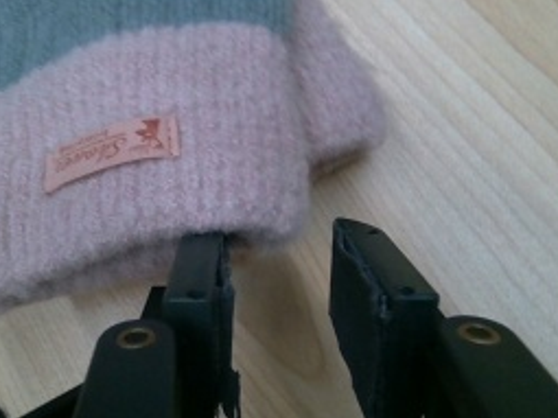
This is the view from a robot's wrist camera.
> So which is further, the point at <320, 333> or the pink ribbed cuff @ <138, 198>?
point at <320, 333>
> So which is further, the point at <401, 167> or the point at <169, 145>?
point at <401, 167>
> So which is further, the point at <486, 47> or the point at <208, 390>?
point at <486, 47>
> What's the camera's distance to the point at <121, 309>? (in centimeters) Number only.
12.5
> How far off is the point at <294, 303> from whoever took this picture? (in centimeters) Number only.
12.7
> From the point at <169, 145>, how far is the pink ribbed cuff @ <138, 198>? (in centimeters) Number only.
1.3
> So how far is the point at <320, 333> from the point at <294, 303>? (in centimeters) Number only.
1.0
